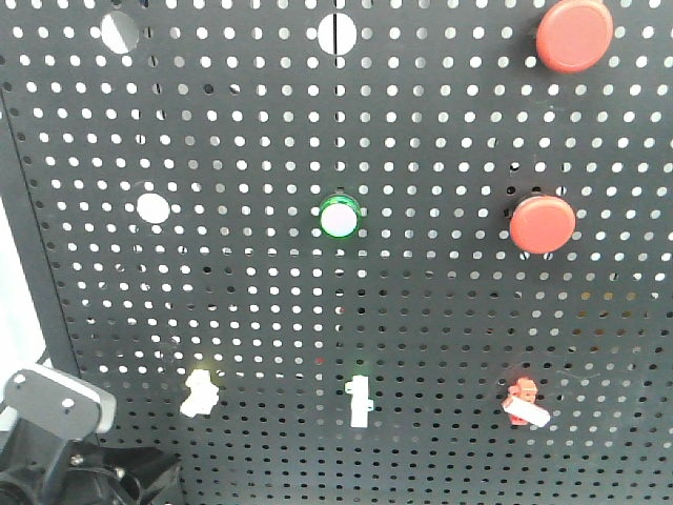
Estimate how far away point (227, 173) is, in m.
0.34
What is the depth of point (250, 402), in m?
0.42
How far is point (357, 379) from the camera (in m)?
0.40
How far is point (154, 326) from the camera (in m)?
0.40
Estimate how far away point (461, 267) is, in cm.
36.0
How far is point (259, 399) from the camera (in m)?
0.42
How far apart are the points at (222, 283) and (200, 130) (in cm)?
11.0
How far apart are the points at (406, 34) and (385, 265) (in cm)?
14.9
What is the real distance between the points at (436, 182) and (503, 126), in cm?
5.2
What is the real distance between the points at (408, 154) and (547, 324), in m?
0.17
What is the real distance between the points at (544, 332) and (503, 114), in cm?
16.9
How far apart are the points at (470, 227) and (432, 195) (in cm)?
3.5
